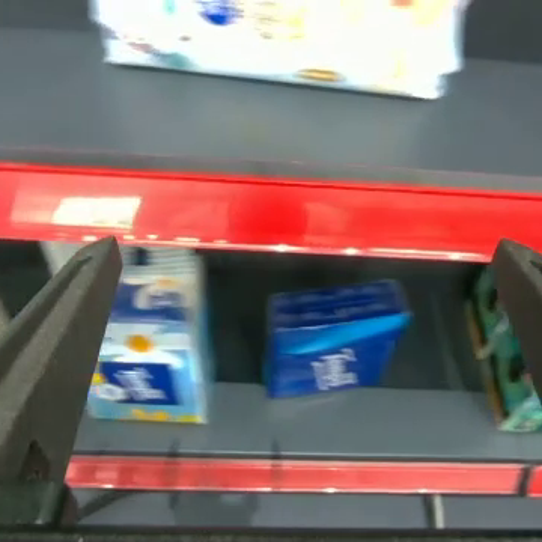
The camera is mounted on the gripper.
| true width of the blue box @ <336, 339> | 15 centimeters. |
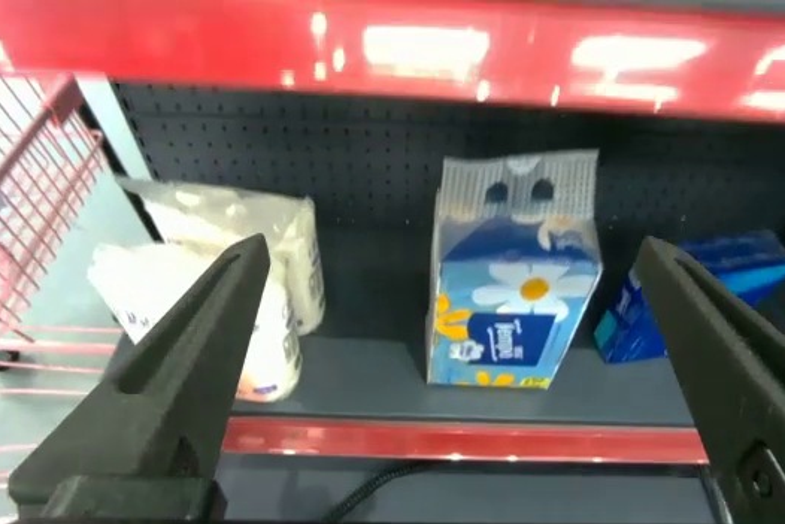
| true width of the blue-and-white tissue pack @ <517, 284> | 14 centimeters. |
